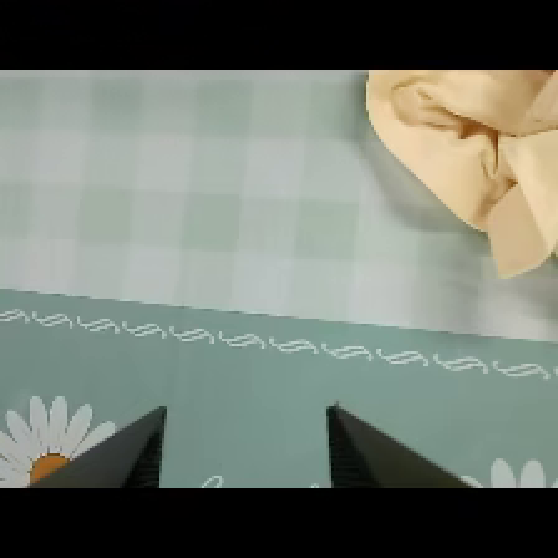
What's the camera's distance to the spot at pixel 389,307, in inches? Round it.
15
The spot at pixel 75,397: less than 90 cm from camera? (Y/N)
Y.
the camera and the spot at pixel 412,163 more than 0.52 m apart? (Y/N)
N.
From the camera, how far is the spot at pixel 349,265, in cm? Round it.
38
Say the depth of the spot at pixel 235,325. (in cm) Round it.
39
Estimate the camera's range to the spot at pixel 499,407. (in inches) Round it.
14
